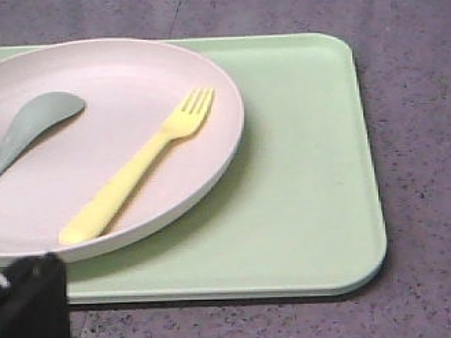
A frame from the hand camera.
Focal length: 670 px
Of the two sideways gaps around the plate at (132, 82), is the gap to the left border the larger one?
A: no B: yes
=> A
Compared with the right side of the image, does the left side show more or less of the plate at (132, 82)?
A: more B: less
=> A
